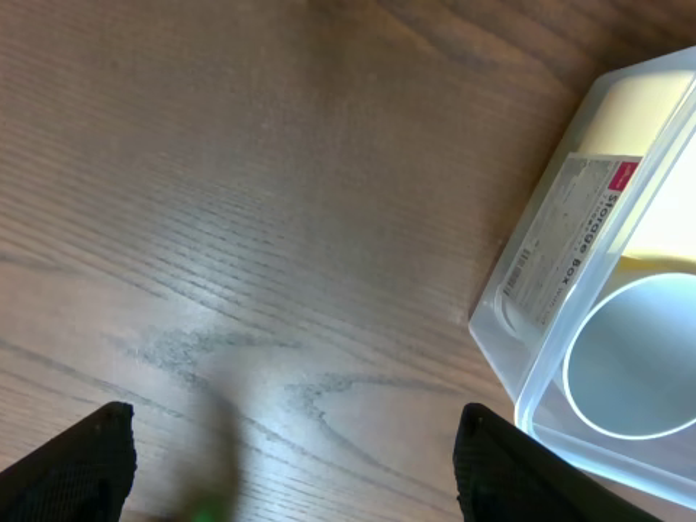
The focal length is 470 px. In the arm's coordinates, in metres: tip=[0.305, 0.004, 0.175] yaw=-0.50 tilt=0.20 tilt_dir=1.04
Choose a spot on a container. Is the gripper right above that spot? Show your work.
Container: pixel (685, 466)
Where the gripper would land: (284, 239)
Gap right in the picture ≈ 0.199 m
Gap up in the picture ≈ -0.097 m
Picture right, in the arm's axes = (cos(yaw), sin(yaw)) = (cos(-0.50), sin(-0.50)) = (0.878, -0.479)
Picture up, in the arm's axes = (-sin(yaw), cos(yaw)) = (0.479, 0.878)
Move = gap right * picture right + gap up * picture up = 0.199 * (0.878, -0.479) + (-0.097) * (0.479, 0.878) = (0.128, -0.180) m
New position = tip + move = (0.305, 0.004) + (0.128, -0.180) = (0.433, -0.176) m
Length of the move = sqrt(0.128^2 + (-0.180)^2) = 0.221 m
Lined up (within 0.02 m)? 0.221 >= 0.02, so no
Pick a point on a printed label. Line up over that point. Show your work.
Printed label: pixel (595, 176)
Where the gripper would land: (284, 239)
Gap right in the picture ≈ 0.139 m
Gap up in the picture ≈ 0.043 m
Picture right, in the arm's axes = (cos(yaw), sin(yaw)) = (cos(-0.50), sin(-0.50)) = (0.878, -0.479)
Picture up, in the arm's axes = (-sin(yaw), cos(yaw)) = (0.479, 0.878)
Move = gap right * picture right + gap up * picture up = 0.139 * (0.878, -0.479) + 0.043 * (0.479, 0.878) = (0.143, -0.029) m
New position = tip + move = (0.305, 0.004) + (0.143, -0.029) = (0.448, -0.025) m
Length of the move = sqrt(0.143^2 + (-0.029)^2) = 0.146 m
Lined up already (within 0.02 m)? 0.146 >= 0.02, so no
